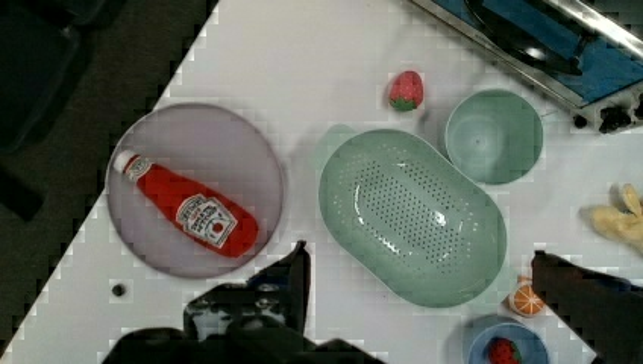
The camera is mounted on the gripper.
**Question:** How much distance separates the camera from the strawberry at <407, 90>, in m?
**Answer:** Roughly 0.499 metres.

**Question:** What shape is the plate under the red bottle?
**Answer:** The plate is round.

**Question:** Estimate how far from the lens the surface at <314, 67> is. In m, please.
**Answer:** Looks like 0.523 metres.

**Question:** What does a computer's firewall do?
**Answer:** It monitors network traffic and blocks connections that its rules don't allow.

**Question:** Report the depth value at the plate at <196, 188>. In m, please.
**Answer:** 0.492 metres.

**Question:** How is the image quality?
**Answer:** Fairly clear, with blocky compression artifacts.

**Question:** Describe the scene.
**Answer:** A white tabletop seen from above holds a red ketchup bottle on a greyish-purple plate, a pale green strainer and a green bowl. A strawberry lies on the table, another red strawberry-like item sits in a blue bowl, and part of a stove shows at the top right. Dark gripper parts reach in from the bottom and right edges.

